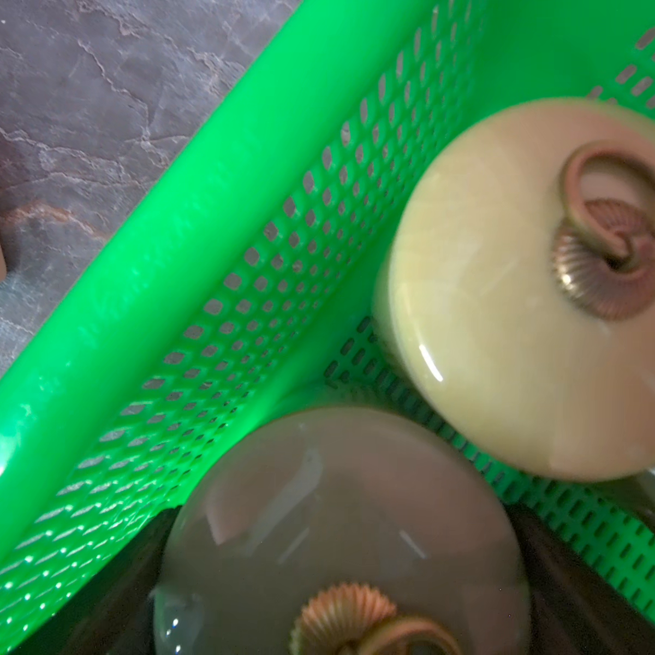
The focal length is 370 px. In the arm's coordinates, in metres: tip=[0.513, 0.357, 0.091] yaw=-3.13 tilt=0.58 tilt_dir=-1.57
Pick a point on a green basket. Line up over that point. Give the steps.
Green basket: pixel (215, 310)
Where the gripper would land: (339, 531)
Offset right in the picture ~ -0.033 m
Offset up in the picture ~ 0.053 m
Picture right, in the arm's axes = (cos(yaw), sin(yaw)) = (cos(-3.13), sin(-3.13)) = (-1.000, -0.012)
Picture up, in the arm's axes = (-sin(yaw), cos(yaw)) = (0.012, -1.000)
Move = offset right * picture right + offset up * picture up = -0.033 * (-1.000, -0.012) + 0.053 * (0.012, -1.000) = (0.034, -0.053) m
New position = tip + move = (0.513, 0.357) + (0.034, -0.053) = (0.547, 0.304) m
Distance to move = sqrt(0.034**2 + (-0.053)**2) = 0.063 m
Already lined up (within 0.02 m)? 0.063 >= 0.02, so no
